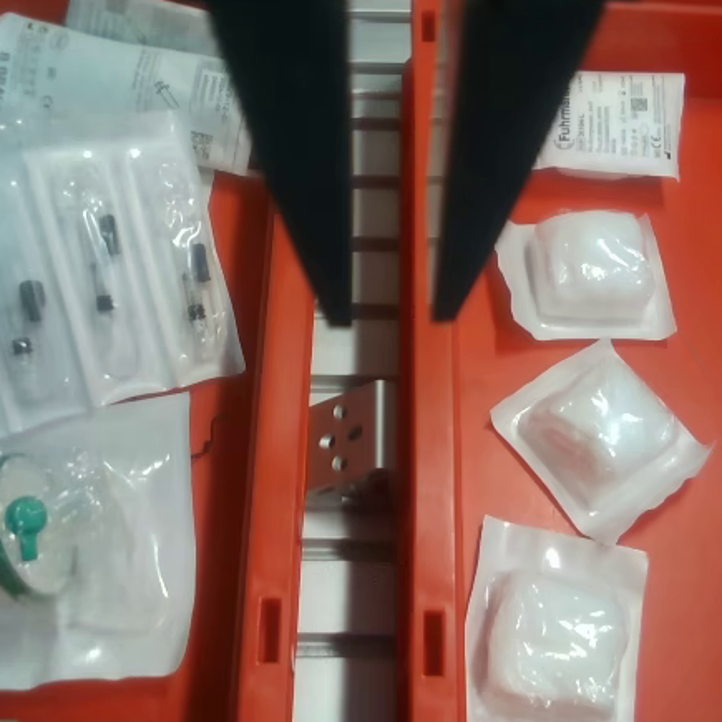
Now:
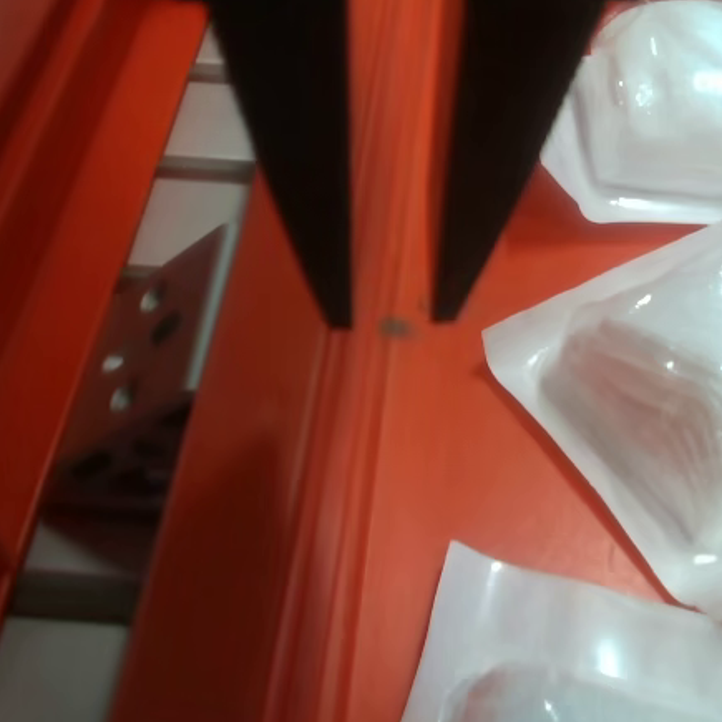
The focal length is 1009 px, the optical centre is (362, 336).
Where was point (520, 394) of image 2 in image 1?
[509, 439]
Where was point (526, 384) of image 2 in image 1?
[512, 434]
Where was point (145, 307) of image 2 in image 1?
[336, 415]
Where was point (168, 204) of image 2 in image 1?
[319, 338]
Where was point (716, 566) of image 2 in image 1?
[598, 517]
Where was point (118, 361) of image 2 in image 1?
[327, 440]
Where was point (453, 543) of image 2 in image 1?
[486, 515]
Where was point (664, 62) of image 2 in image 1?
[572, 258]
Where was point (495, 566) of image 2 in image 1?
[505, 525]
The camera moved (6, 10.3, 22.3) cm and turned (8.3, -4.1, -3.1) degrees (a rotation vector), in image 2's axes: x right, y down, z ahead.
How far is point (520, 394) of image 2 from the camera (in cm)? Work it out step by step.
Match in image 1: (509, 439)
Lens distortion: small
Without the rotation = (509, 439) rotated by (-8.3, 4.1, 3.1) degrees = (579, 603)
Parallax in y = 603 - 394 = 209 px
Pixels from centre = 603 - 336 = 267 px
Depth = (focal length * move down - pixels from centre * move ahead) / parallax = (1009 * 10.3 - 267 * 22.3) / 209 = (10392.7 - 5954.1) / 209 = 4438.6 / 209 = 21.2 cm
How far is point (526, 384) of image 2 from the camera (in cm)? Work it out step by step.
Match in image 1: (512, 434)
Lens distortion: small
Without the rotation = (512, 434) rotated by (-8.3, 4.1, 3.1) degrees = (582, 597)
Parallax in y = 597 - 384 = 213 px
Pixels from centre = 597 - 336 = 261 px
Depth = (focal length * move down - pixels from centre * move ahead) / parallax = (1009 * 10.3 - 261 * 22.3) / 213 = (10392.7 - 5820.3) / 213 = 4572.4 / 213 = 21.5 cm
